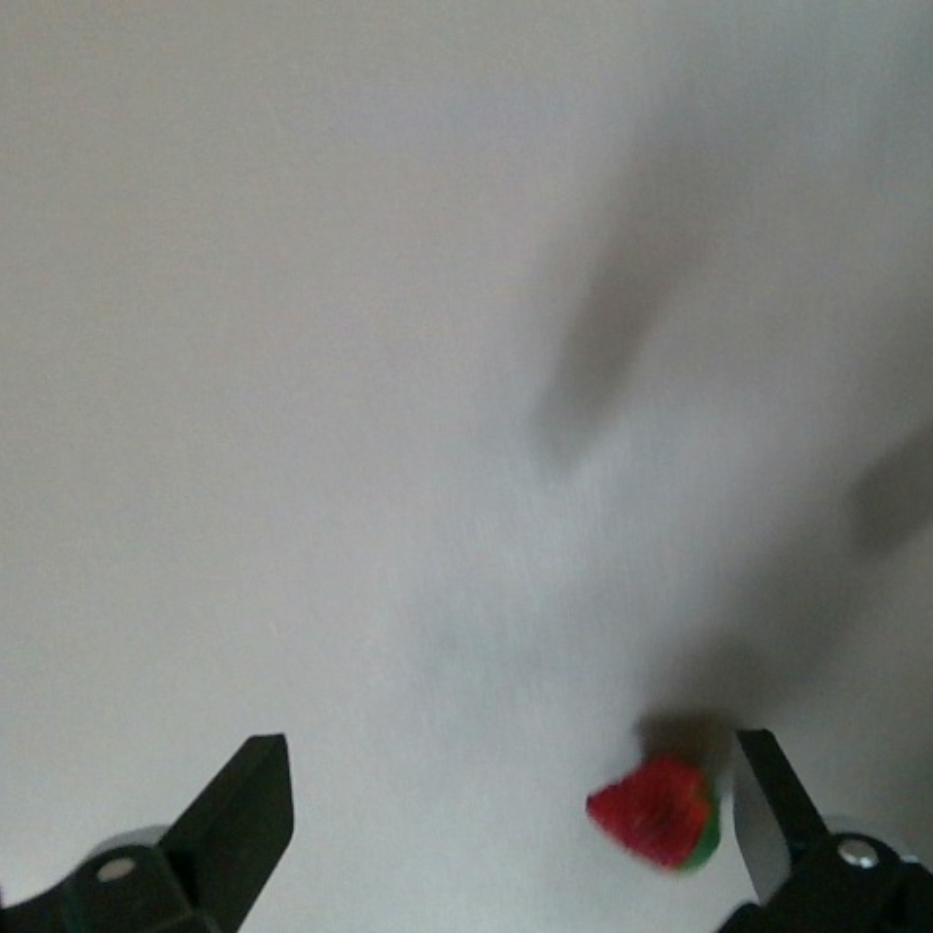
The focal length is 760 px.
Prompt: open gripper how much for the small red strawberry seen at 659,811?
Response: Approx. 0.029 meters.

